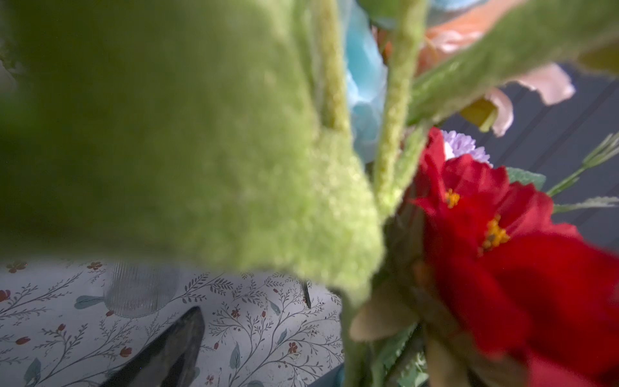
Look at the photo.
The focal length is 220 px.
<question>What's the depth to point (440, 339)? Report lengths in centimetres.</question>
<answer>Point (440, 339) sits about 7.6 cm away.</answer>
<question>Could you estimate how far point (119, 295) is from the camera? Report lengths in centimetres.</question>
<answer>Around 29.4 cm.</answer>
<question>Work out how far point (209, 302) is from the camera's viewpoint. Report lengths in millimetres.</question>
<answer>I'd estimate 352 mm.</answer>
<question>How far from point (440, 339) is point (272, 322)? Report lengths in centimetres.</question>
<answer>The distance is about 35.2 cm.</answer>
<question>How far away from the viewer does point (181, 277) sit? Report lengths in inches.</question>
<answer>Looks like 14.3 in.</answer>
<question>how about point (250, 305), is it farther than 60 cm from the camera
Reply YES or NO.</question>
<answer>NO</answer>
